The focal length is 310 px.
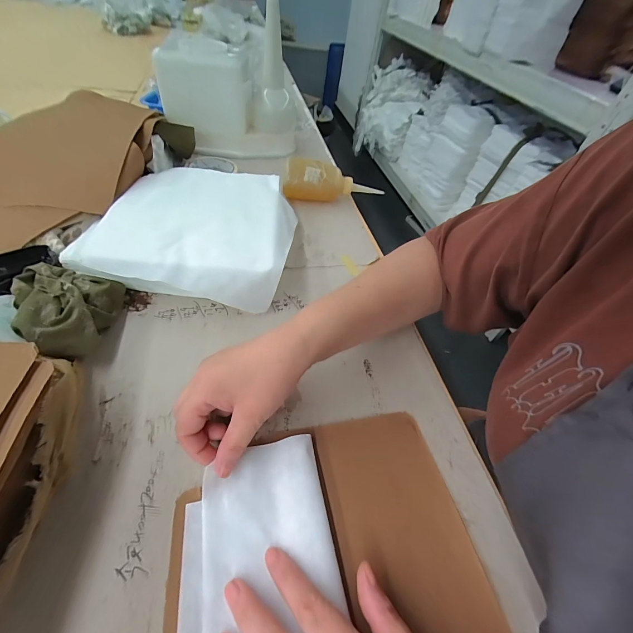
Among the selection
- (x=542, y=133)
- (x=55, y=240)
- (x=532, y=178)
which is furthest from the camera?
(x=542, y=133)

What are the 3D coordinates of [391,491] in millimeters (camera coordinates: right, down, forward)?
(63, 147, 263)

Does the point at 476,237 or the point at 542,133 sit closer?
the point at 476,237

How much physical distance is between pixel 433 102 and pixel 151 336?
236.5 cm

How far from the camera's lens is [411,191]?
1.91 m

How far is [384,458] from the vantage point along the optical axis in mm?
279

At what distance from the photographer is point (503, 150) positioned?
1467 mm

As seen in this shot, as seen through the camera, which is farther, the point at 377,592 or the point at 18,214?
the point at 18,214

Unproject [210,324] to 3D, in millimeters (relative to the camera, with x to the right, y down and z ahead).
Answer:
(-121, 9, 359)

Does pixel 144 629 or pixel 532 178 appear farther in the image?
pixel 532 178

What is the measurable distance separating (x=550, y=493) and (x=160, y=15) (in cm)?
183.1

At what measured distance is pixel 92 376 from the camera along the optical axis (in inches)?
11.83

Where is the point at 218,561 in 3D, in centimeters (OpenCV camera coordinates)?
(-7.0, 17.4, 22.2)

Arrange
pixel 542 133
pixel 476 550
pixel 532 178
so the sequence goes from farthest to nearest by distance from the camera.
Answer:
pixel 542 133, pixel 532 178, pixel 476 550

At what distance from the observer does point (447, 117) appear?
1743mm

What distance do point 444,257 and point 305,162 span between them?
31.1cm

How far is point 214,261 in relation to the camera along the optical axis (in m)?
0.36

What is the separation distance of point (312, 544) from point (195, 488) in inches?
3.93

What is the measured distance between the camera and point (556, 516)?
182 mm

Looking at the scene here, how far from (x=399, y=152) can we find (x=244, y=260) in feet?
7.07

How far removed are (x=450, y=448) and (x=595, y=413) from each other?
0.469 ft

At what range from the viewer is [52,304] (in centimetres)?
29.0

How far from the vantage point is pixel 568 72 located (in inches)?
50.14
